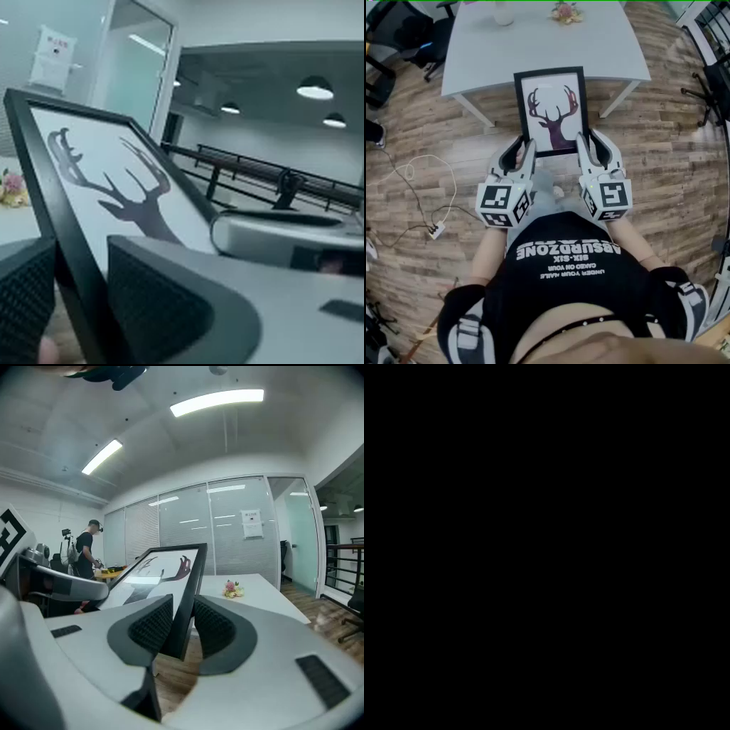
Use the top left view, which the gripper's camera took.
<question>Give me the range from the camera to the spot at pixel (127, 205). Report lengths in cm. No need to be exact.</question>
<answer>~15cm</answer>
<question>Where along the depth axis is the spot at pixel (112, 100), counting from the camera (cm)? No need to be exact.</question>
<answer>~234cm</answer>
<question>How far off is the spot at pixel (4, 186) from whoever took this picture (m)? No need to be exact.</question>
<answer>~0.67m</answer>
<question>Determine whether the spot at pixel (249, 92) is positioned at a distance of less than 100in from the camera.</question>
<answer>No</answer>
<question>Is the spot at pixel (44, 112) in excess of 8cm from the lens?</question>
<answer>Yes</answer>
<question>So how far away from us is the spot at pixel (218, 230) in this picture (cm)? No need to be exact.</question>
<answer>~19cm</answer>
